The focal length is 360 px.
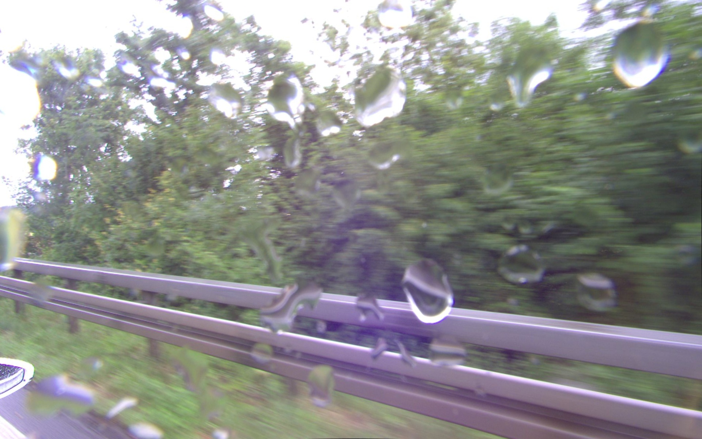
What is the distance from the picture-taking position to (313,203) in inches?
267

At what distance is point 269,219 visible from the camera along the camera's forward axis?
651 cm

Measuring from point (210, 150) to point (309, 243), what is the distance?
12.0ft

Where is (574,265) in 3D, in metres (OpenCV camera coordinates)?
(2.42, 0.41, 3.89)

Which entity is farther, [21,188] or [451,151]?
[21,188]

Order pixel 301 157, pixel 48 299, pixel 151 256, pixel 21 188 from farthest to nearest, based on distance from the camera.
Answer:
1. pixel 21 188
2. pixel 301 157
3. pixel 151 256
4. pixel 48 299

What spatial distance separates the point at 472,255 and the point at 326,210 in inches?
92.0

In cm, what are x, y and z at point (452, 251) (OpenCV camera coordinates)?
(132, 32, 465)

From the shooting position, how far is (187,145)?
8.05 m

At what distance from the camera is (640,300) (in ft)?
12.0

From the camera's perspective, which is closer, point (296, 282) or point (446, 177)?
point (446, 177)

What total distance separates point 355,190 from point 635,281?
3823mm

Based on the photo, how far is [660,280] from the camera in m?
3.27

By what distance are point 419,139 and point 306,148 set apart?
113 inches

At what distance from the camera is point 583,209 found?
3.43 metres

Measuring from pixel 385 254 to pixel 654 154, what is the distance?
10.0 feet

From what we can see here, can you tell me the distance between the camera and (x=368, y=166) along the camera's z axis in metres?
5.21

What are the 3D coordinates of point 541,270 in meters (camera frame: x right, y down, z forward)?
(2.58, 0.57, 4.87)

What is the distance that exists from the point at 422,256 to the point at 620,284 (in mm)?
2140

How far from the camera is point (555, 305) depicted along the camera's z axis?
12.2 meters

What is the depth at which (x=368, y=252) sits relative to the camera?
5031mm

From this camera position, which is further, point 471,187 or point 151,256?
point 151,256

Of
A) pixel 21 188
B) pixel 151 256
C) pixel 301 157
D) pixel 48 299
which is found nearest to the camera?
pixel 48 299
